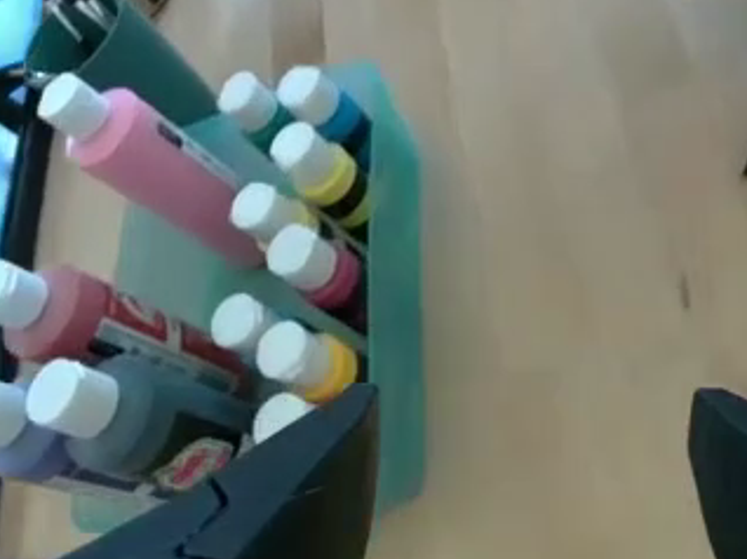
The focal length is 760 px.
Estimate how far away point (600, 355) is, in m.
0.383
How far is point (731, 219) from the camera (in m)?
0.383
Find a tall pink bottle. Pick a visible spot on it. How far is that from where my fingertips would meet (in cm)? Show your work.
Where the fingertips would meet: pixel (533, 420), depth ≈ 11.0 cm
Tall pink bottle: pixel (135, 151), depth ≈ 40.3 cm
Ahead = object depth − fingertip depth = 40.3 − 11.0 = 29.3 cm
Right of the fingertips ≈ -18.4 cm
Down from the fingertips ≈ -9.1 cm
Distance = √(ahead² + right² + down²) = √(29.3² + (-18.4)² + (-9.1)²) = 35.8 cm
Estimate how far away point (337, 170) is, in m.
0.404
